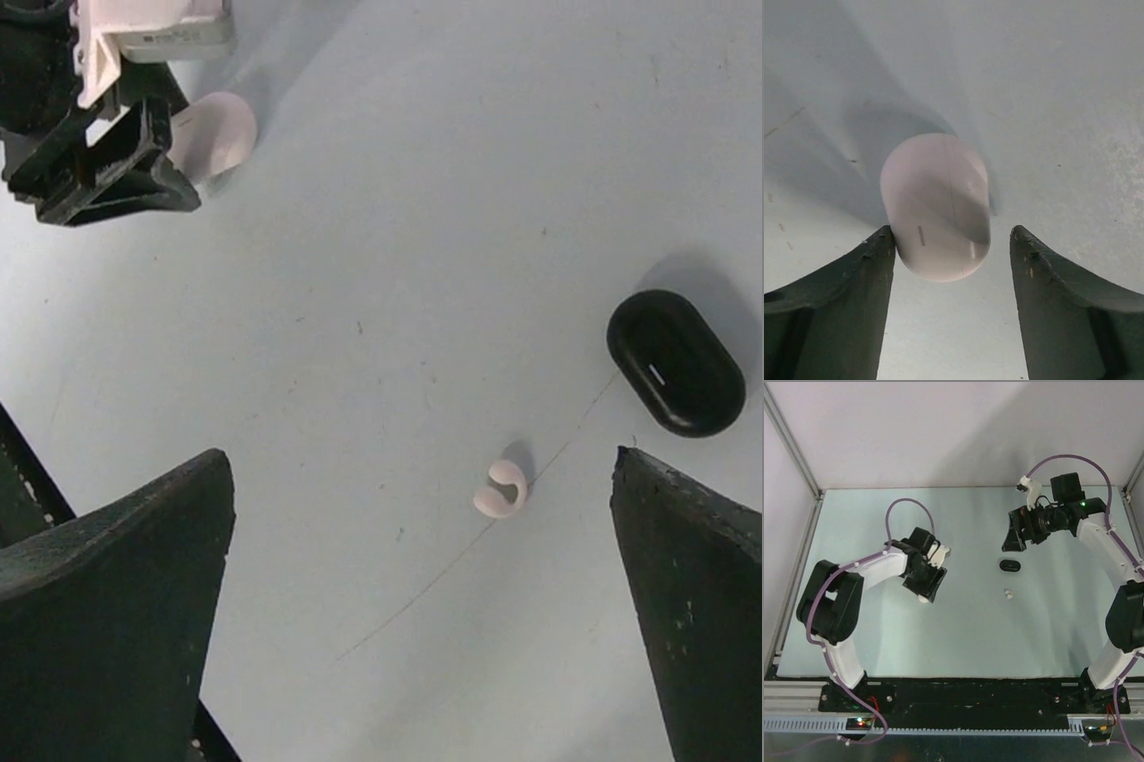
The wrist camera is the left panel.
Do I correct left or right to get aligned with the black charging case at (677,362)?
right
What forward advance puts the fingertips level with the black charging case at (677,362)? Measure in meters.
~0.10 m
